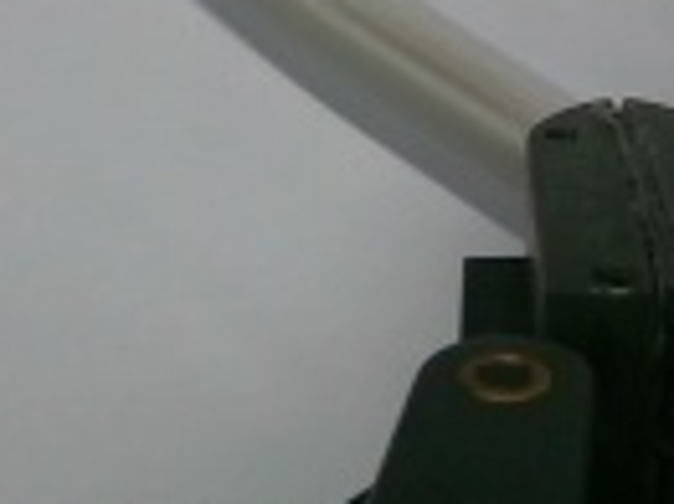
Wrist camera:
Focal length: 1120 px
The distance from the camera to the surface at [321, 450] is 0.119 metres.
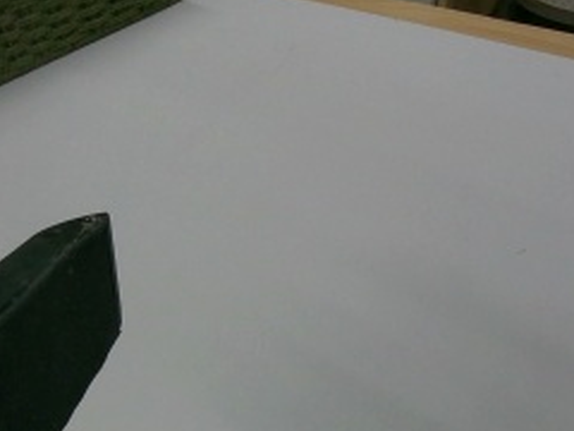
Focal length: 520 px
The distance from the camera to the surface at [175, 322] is 0.241 metres.
